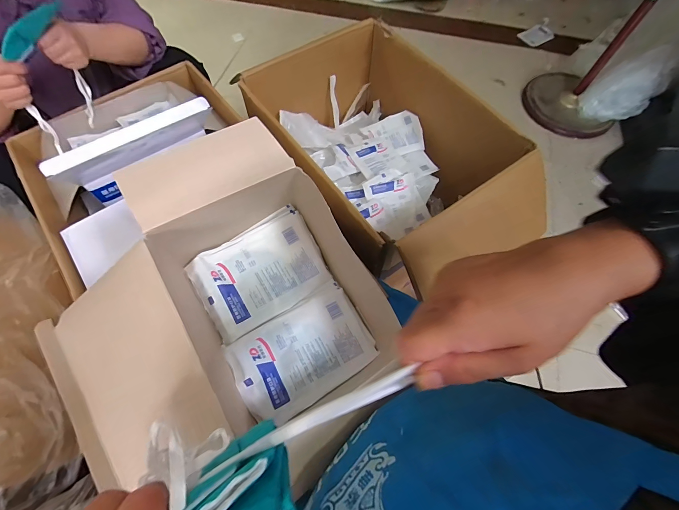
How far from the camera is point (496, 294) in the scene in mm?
174

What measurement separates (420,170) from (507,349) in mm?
826

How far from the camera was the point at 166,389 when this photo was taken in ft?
1.097

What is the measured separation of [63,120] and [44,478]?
73.9 cm

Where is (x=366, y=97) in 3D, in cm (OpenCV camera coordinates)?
(9.3, -53.3, 106.7)

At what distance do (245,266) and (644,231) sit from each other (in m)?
0.434

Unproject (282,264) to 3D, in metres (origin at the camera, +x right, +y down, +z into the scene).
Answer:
(-0.089, 0.014, 0.490)

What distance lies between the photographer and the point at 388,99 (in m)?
1.025

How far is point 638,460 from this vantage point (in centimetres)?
17.1

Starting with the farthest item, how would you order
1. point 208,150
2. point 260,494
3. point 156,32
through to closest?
point 156,32, point 208,150, point 260,494

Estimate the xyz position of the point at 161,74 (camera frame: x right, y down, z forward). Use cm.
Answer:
(-44.3, -45.0, 78.5)

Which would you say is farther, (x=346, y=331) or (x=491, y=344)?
(x=346, y=331)

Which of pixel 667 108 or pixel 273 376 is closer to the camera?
pixel 273 376

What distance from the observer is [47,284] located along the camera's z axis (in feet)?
2.019

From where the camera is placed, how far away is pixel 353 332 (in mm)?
470

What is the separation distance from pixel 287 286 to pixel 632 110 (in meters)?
2.035

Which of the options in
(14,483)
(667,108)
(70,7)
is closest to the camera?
(14,483)

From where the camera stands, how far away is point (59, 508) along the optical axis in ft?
1.300

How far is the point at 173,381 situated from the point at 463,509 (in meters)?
0.289

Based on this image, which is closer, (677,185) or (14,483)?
(677,185)

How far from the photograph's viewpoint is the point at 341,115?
1048 millimetres

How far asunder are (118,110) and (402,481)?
920 millimetres

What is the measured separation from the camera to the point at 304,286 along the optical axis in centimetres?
49.0
